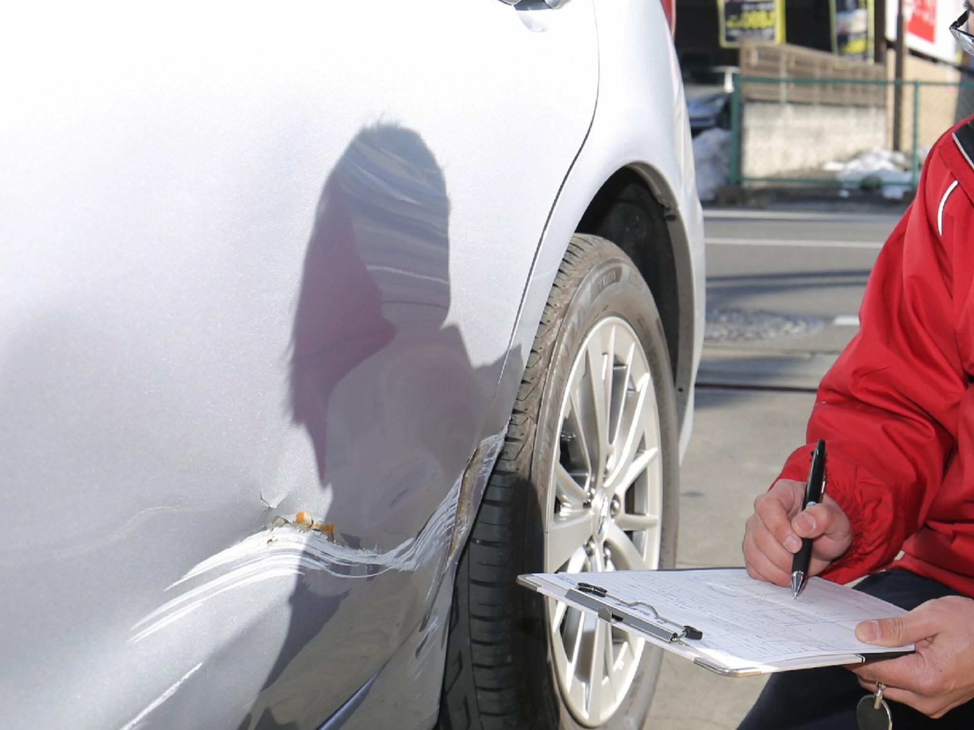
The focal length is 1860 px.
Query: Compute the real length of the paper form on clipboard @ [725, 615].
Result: approx. 1.0 feet
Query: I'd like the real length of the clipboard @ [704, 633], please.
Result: approx. 1.0 feet
